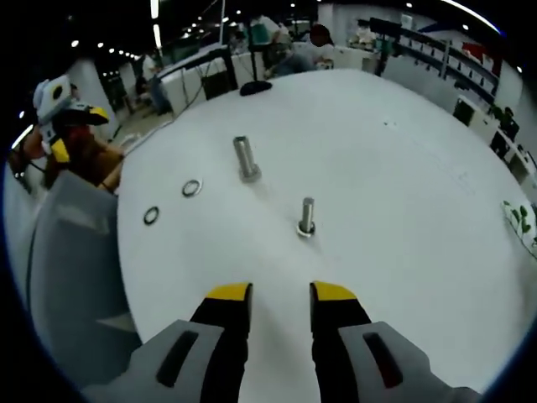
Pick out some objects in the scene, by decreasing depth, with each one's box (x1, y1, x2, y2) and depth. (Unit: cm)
metal washer: [182, 180, 202, 198], 25.8 cm
silver metal bolt: [233, 136, 261, 183], 23.6 cm
metal washer: [143, 206, 159, 226], 23.3 cm
silver metal bolt: [297, 197, 315, 238], 18.1 cm

